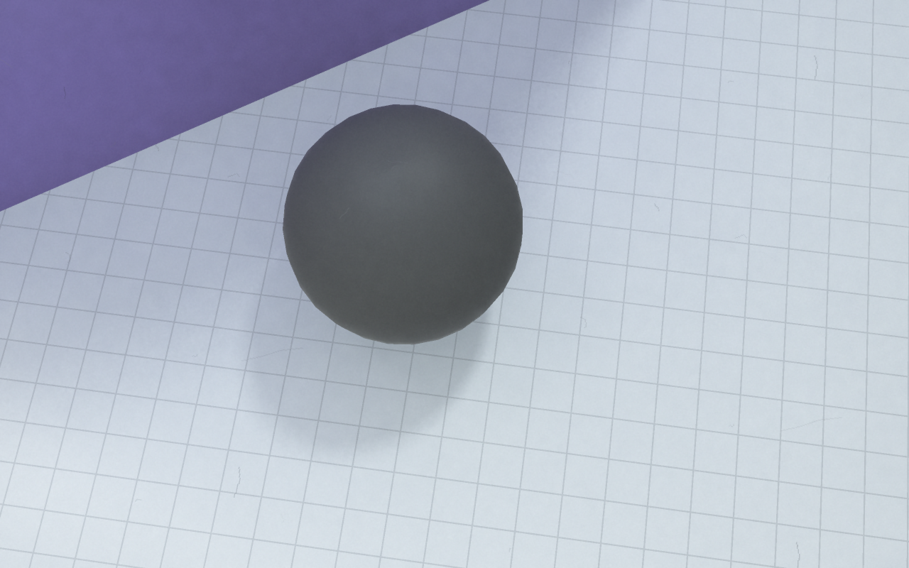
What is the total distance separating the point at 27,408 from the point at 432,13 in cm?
17.6

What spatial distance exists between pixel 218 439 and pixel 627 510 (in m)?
0.12

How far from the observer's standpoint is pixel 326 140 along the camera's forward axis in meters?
0.33

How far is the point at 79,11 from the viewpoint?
12.68 inches

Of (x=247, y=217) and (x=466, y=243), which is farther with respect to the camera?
(x=247, y=217)

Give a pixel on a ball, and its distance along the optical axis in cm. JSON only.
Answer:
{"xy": [403, 224], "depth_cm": 31.2}

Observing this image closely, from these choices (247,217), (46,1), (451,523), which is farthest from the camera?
(247,217)

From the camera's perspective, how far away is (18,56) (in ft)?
1.07

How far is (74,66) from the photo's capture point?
34.1 cm

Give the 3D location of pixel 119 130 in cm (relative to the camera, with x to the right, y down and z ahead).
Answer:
(-10.2, -4.7, 37.7)

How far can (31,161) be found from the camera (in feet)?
1.21

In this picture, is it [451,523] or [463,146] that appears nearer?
[463,146]

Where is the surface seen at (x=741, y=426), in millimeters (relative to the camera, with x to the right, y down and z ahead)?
(83, 41, 357)

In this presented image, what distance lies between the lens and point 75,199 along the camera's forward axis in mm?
386

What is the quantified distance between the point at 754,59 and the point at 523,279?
0.356ft

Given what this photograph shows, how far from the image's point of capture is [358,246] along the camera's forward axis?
1.031 ft

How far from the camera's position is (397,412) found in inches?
14.17

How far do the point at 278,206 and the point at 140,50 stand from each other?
2.55 inches
